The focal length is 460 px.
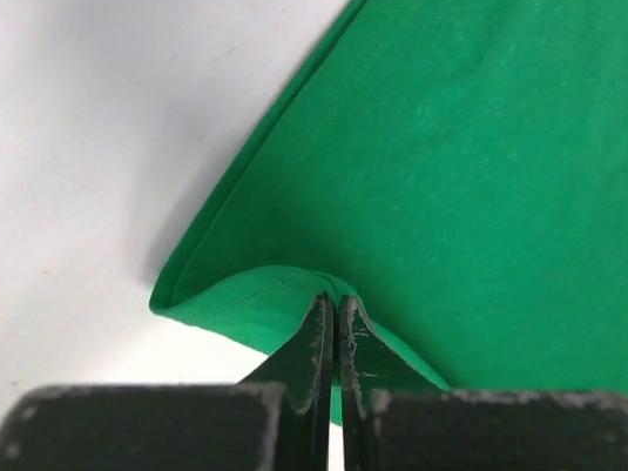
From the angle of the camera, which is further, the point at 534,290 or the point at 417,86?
the point at 534,290

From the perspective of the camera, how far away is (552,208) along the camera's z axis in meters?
0.260

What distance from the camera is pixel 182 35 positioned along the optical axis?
0.168 meters

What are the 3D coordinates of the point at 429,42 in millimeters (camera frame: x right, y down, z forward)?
(50, -84, 197)

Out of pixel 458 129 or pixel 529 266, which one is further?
pixel 529 266

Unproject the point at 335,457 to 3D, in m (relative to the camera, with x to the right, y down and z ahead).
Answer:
(0.004, 0.047, 0.094)

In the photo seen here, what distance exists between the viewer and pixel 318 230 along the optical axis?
0.214m

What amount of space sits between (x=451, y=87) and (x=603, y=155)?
0.120m

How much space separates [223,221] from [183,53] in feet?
0.220

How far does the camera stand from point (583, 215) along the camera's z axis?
0.271 metres

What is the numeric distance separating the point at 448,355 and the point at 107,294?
19.3cm

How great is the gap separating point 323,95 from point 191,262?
0.090 m

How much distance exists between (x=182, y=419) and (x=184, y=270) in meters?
0.175

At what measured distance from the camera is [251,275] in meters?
0.200

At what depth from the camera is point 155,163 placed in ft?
0.596

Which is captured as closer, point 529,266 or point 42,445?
point 42,445

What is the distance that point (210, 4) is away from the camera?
0.167 metres

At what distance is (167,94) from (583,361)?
1.086 ft

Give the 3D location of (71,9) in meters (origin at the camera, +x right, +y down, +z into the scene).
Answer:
(-0.080, -0.074, 0.156)

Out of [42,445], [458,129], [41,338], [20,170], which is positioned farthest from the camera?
[458,129]

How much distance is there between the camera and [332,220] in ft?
0.703

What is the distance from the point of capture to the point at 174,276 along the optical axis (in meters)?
0.200

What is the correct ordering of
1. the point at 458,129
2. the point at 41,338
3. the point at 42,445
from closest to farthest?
the point at 42,445 → the point at 41,338 → the point at 458,129
